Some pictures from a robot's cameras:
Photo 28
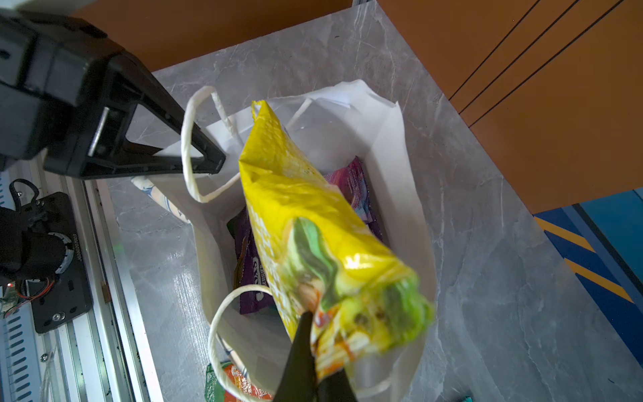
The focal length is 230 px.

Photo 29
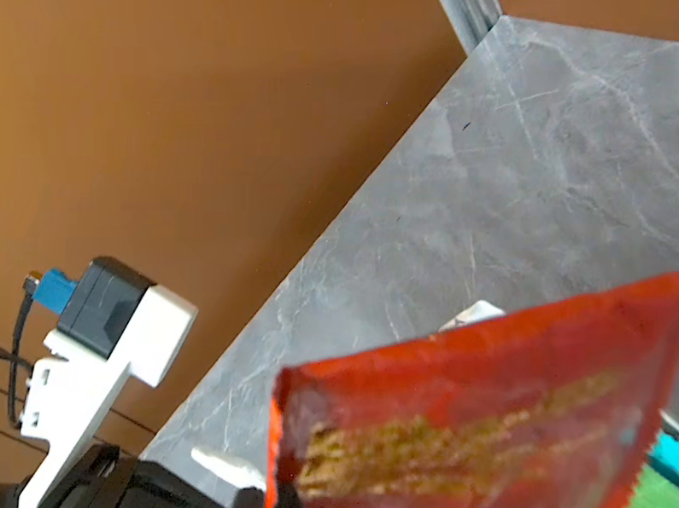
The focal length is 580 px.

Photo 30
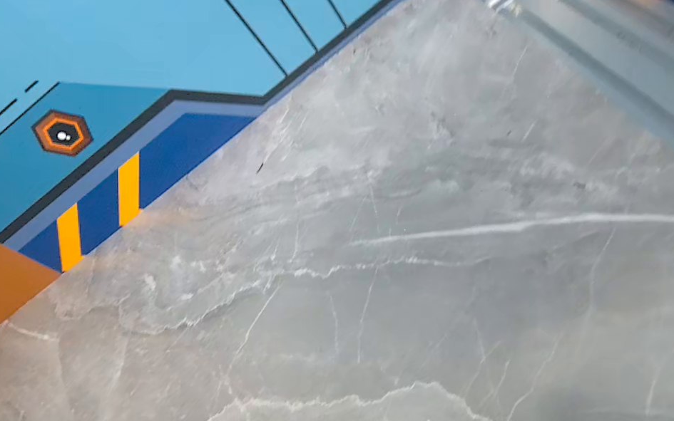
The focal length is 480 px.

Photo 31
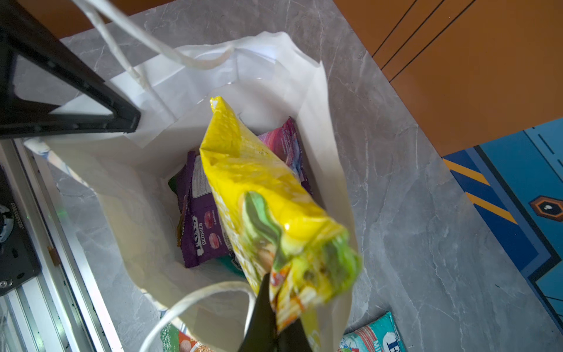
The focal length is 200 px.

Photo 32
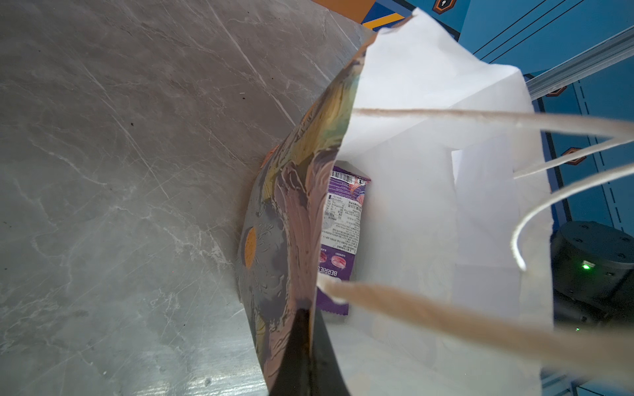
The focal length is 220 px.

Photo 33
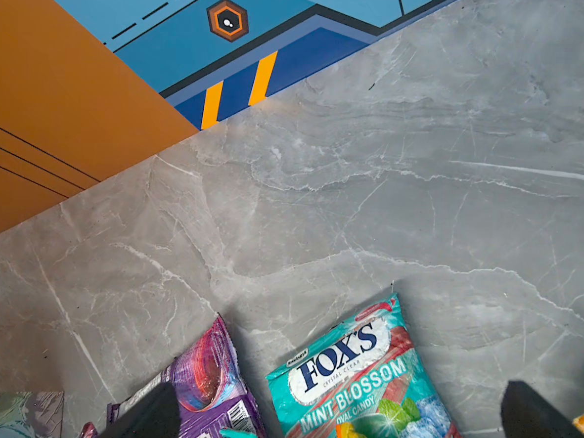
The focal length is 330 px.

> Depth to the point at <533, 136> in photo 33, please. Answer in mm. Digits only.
274
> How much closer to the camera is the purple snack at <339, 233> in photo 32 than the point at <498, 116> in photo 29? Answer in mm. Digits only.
370
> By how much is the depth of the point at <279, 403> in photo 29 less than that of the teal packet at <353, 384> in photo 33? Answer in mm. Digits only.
153
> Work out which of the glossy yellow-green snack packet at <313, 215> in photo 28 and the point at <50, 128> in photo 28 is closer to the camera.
glossy yellow-green snack packet at <313, 215> in photo 28
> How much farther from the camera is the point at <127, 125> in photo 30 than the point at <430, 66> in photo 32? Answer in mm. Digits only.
337
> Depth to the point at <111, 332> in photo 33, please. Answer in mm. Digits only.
451
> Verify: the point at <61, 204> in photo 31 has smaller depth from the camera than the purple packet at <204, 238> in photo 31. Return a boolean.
false
